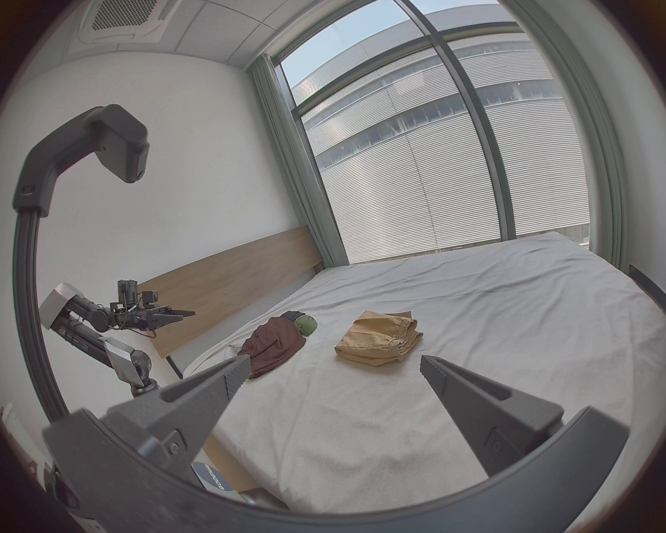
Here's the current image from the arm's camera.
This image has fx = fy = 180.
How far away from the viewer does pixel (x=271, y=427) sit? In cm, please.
37.2
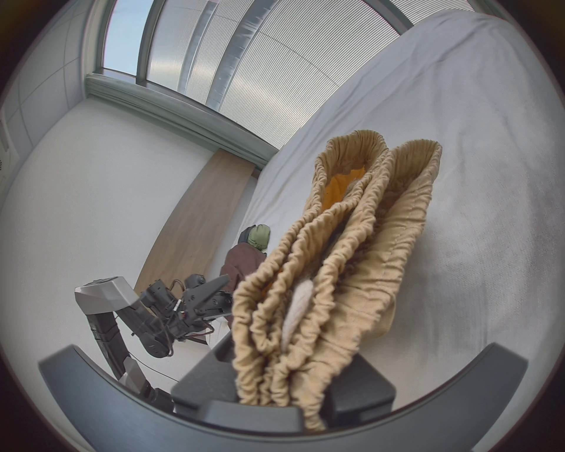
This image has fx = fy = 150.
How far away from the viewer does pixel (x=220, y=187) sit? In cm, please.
115.9
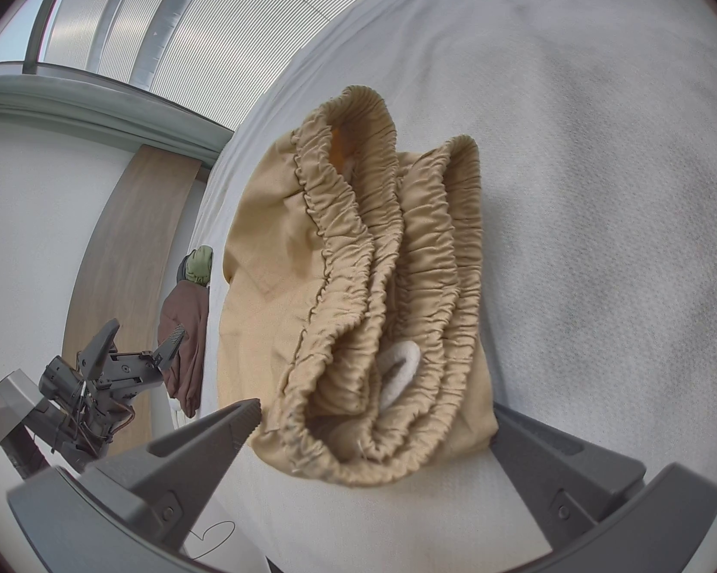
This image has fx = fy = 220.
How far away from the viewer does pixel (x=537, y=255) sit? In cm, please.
7.5
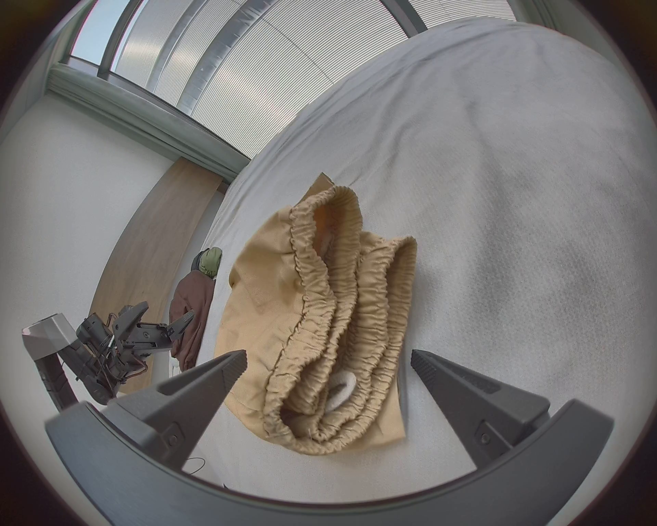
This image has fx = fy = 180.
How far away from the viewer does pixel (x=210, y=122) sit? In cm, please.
89.4
